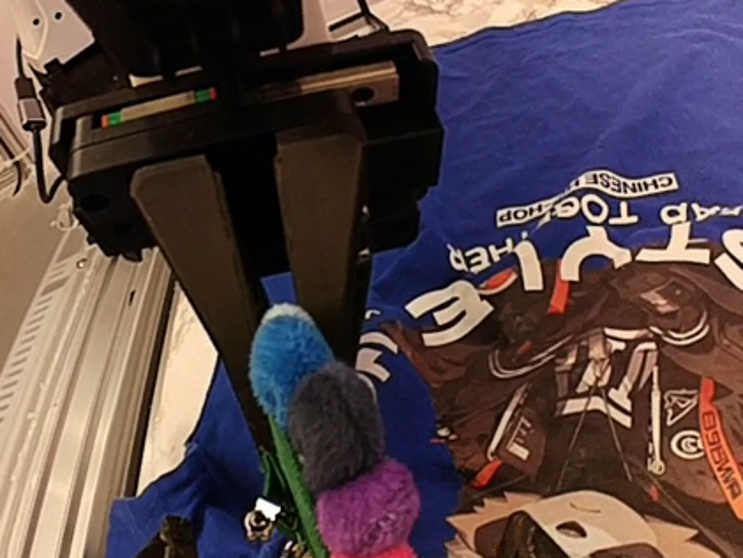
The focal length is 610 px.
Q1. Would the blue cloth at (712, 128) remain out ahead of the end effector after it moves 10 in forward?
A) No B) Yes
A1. A

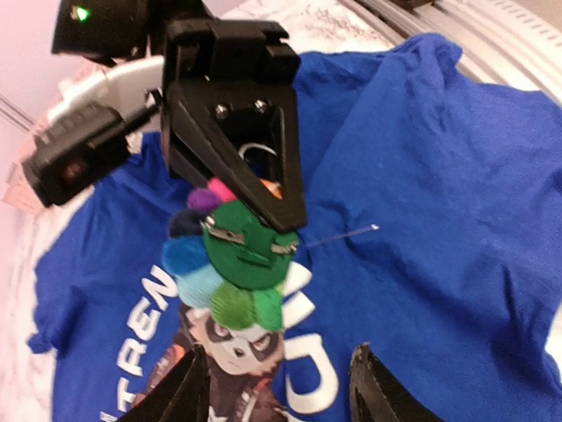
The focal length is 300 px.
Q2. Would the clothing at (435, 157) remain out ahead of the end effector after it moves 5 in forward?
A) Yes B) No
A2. B

